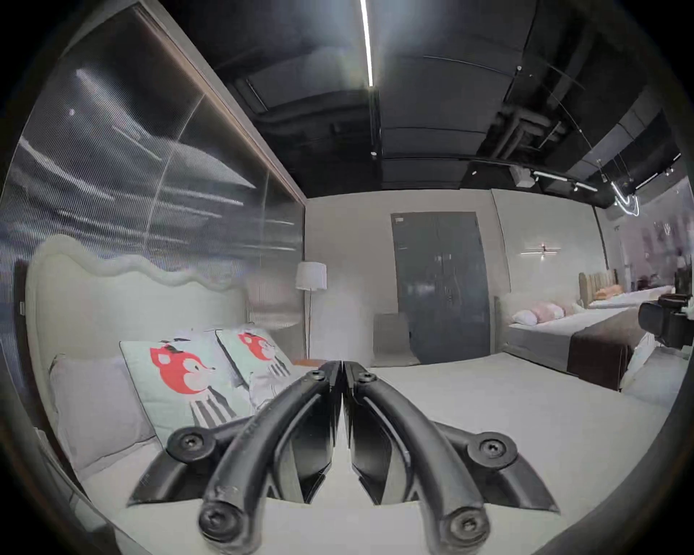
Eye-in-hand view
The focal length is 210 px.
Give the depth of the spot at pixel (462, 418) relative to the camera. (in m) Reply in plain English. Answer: Maybe 0.53 m.
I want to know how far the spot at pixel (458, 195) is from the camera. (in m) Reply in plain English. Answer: Approximately 2.90 m.
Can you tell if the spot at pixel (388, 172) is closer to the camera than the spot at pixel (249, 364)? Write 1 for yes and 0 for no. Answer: 0
